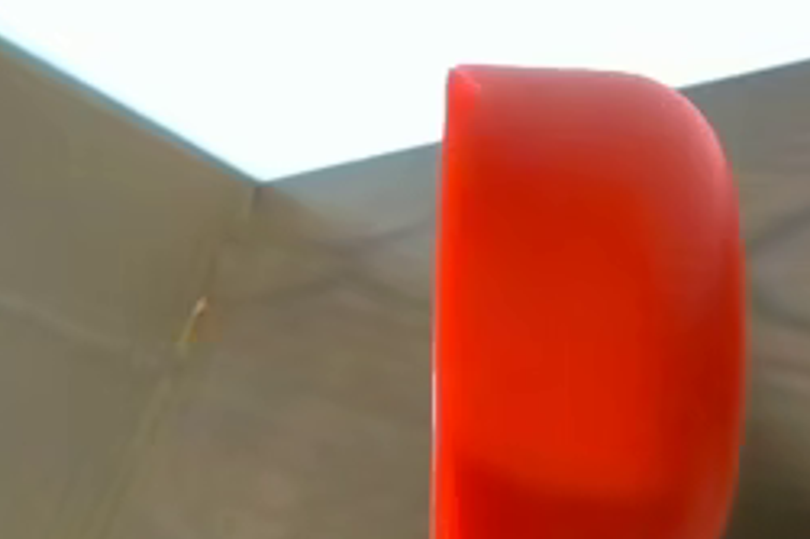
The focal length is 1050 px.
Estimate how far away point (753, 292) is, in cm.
44.5
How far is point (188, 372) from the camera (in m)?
1.033
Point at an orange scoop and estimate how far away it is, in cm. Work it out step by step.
Pixel: (592, 256)
Opposite edges: (438, 419), (741, 429)
Size in pixels = sqrt((741 - 438)**2 + (429 - 419)**2) = 303 px
Physical size ~ 2.9 cm
Distance from the camera = focal length * physical size / size in pixels = 1050 * 2.9 / 303 = 10.0 cm
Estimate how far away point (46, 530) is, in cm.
102.9
